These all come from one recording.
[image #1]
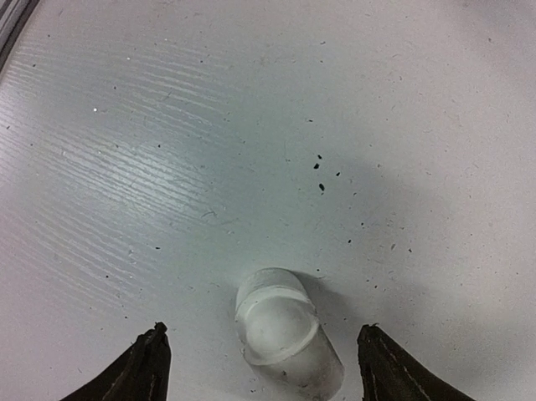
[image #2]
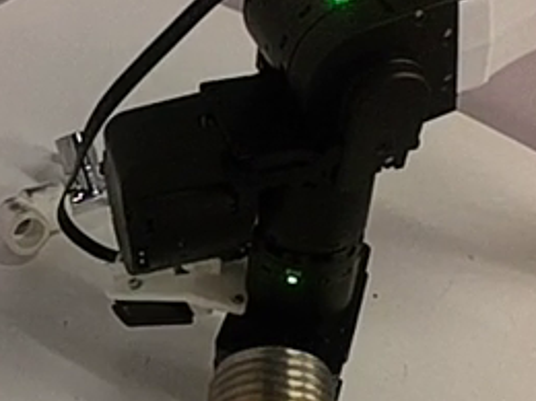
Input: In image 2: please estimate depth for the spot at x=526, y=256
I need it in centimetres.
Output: 63.0 cm.
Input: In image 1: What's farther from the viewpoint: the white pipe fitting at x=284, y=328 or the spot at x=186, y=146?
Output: The spot at x=186, y=146.
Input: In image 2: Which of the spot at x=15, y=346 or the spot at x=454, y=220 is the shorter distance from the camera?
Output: The spot at x=15, y=346.
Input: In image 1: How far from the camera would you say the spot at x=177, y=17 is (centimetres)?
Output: 14.2 cm.
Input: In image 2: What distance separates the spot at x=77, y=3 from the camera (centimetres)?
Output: 77.7 cm.
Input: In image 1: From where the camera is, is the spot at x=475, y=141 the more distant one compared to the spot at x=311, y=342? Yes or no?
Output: Yes.
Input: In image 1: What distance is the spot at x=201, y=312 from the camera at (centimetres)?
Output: 14.7 cm.
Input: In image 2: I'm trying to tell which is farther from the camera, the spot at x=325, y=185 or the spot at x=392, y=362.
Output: The spot at x=392, y=362.
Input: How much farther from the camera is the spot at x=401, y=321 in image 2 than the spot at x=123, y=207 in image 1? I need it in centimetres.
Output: 39.2 cm.
